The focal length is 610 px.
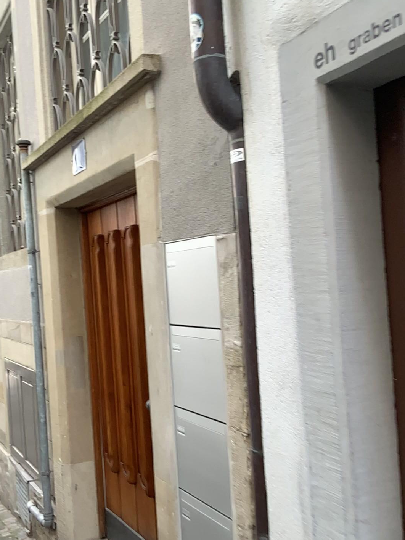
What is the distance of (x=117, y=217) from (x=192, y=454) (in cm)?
153

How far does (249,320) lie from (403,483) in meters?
0.61

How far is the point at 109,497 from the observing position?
12.3 feet

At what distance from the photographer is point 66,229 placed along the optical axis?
3.79 metres

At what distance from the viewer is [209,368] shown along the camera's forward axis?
211 centimetres

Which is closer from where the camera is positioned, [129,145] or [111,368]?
[129,145]

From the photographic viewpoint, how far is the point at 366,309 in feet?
5.14

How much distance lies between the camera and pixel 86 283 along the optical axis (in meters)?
3.73

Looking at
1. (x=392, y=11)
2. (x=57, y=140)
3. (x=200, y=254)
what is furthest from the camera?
(x=57, y=140)

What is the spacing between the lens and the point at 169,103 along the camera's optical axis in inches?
90.1

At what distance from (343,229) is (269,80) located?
0.47 metres

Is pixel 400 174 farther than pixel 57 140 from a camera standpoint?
No

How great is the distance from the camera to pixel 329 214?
1532 mm

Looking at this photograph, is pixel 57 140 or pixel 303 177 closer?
pixel 303 177

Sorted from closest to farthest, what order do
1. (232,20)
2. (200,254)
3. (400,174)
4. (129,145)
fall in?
1. (400,174)
2. (232,20)
3. (200,254)
4. (129,145)

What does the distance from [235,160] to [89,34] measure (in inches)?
66.9

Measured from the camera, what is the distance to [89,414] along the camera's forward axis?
385 centimetres

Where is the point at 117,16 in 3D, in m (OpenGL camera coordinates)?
(-0.39, 1.16, -2.84)

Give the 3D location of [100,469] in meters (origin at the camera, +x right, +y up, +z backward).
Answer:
(-0.65, -1.27, -3.85)

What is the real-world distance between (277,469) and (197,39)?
1.25 m

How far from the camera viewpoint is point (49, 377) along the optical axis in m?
3.81

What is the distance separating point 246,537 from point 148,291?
100 cm

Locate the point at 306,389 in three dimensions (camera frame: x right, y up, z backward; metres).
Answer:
(0.27, -0.31, -1.61)
